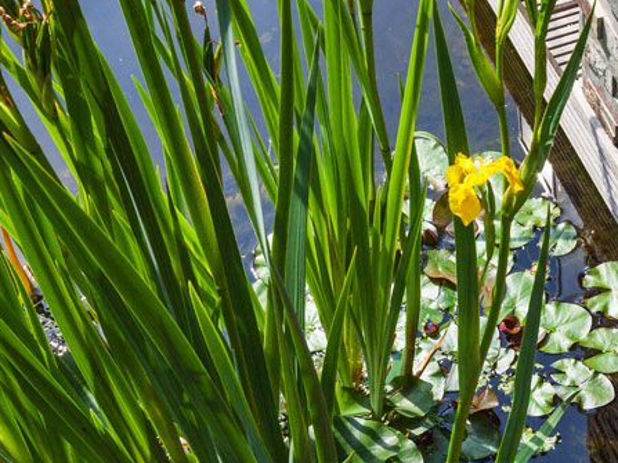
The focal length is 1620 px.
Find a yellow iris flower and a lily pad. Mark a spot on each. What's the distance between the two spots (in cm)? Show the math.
Yellow iris flower: pixel (473, 180), depth ~ 156.9 cm
Lily pad: pixel (364, 451), depth ~ 219.3 cm
Offset across the image ~ 32.9 cm
Depth offset = 219.3 - 156.9 = 62.4 cm
Distance = sqrt(offset across the image**2 + depth offset**2) = sqrt(32.9**2 + 62.4**2) = 70.5 cm
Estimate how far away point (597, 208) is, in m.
2.687
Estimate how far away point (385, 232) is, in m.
2.025
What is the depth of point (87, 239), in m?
1.540
